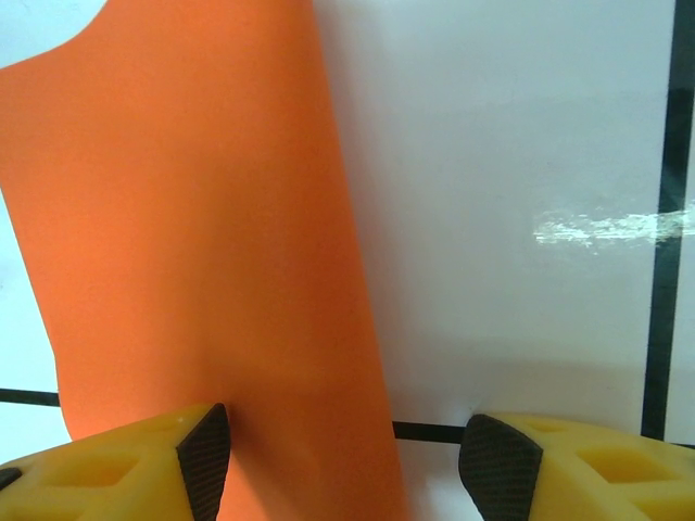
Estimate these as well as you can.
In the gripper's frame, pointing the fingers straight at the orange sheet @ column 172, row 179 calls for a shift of 37 millimetres left and 49 millimetres up.
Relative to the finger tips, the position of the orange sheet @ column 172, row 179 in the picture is higher.
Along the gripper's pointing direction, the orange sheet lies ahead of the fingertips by 17 millimetres.
